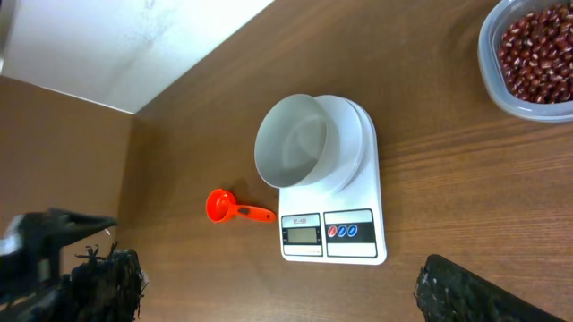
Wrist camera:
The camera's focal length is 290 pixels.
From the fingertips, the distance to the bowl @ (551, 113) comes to 228 millimeters.
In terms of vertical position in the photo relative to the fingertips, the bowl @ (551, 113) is further up.
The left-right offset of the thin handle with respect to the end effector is 46 millimeters to the left.
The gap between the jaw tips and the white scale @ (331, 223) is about 282 millimeters.
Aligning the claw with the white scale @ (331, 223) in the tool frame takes 59 millimeters to the right and 153 millimeters down.
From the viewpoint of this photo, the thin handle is 478 millimeters away.
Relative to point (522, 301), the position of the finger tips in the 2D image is higher.
